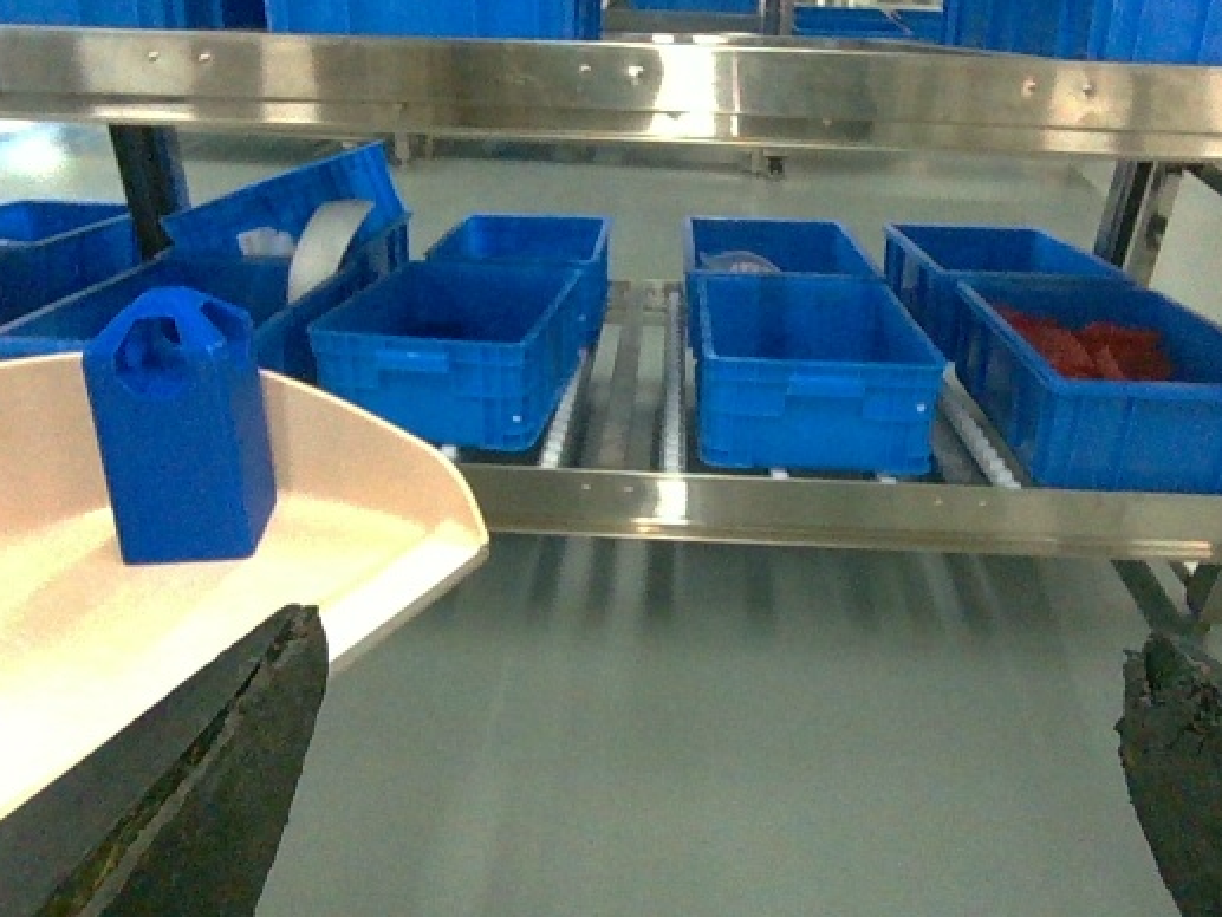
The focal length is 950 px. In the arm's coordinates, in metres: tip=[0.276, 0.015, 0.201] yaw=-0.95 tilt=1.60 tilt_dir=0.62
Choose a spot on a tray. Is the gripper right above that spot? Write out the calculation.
Tray: pixel (1, 610)
Where the gripper would land: below the image
Offset right in the image ≈ -0.211 m
Offset up in the image ≈ 0.143 m
Image right, in the arm's axes = (cos(yaw), sin(yaw)) = (cos(-0.95), sin(-0.95)) = (0.582, -0.813)
Image up, in the arm's axes = (-sin(yaw), cos(yaw)) = (0.813, 0.582)
Move = offset right · image right + offset up · image up = -0.211 · (0.582, -0.813) + 0.143 · (0.813, 0.582) = (-0.007, 0.255) m
Goal = tip + move = (0.276, 0.015) + (-0.007, 0.255) = (0.269, 0.270) m
Distance to move = √((-0.007)² + 0.255²) = 0.255 m
Lined up (within 0.02 m)? 0.255 ≥ 0.02, so no
